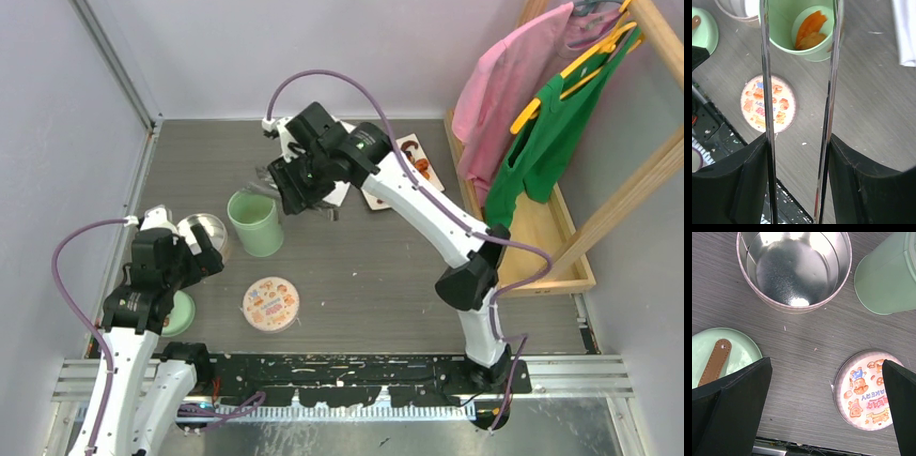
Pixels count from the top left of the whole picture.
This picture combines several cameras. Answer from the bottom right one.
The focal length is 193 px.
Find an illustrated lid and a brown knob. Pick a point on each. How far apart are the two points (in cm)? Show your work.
Illustrated lid: pixel (868, 391), depth ≈ 30.9 cm
Brown knob: pixel (715, 359), depth ≈ 23.9 cm
Difference across the image ≈ 21.3 cm
Depth difference = 30.9 − 23.9 = 7.0 cm
Total distance = √(difference across the image² + depth difference²) = √(21.3² + 7.0²) = 22.4 cm
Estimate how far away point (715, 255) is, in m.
0.260
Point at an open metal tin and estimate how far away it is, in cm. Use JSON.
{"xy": [796, 265], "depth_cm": 28.6}
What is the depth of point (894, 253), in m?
0.193
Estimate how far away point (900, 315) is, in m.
0.332
